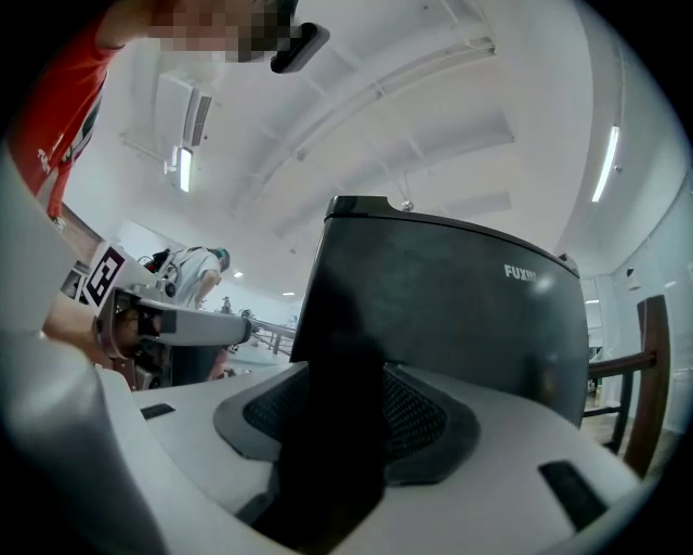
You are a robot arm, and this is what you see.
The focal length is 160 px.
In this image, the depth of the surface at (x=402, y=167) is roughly 2.36 m.
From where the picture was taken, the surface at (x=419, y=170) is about 2.19 m away.
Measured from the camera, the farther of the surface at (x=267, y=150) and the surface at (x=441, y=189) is the surface at (x=441, y=189).
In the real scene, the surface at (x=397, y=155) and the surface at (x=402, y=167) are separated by 0.23 m, point to point.
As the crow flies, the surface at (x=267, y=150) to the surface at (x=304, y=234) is 2.63 m.
